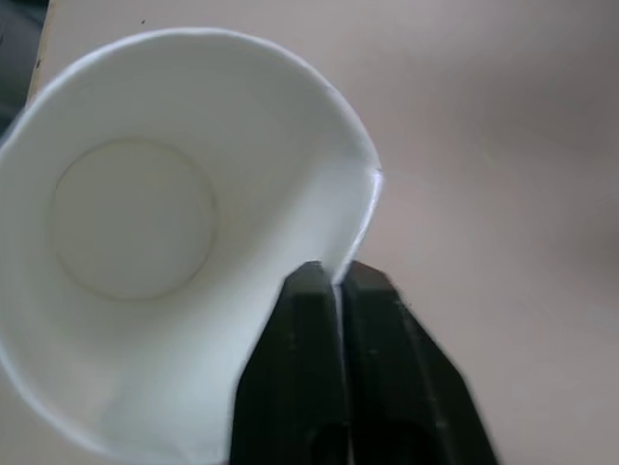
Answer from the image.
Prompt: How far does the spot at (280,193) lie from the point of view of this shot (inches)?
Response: about 4.5 in

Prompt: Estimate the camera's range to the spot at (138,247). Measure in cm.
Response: about 14.7 cm

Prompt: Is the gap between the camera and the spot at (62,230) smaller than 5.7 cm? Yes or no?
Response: no

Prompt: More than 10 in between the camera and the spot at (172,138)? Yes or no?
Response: no

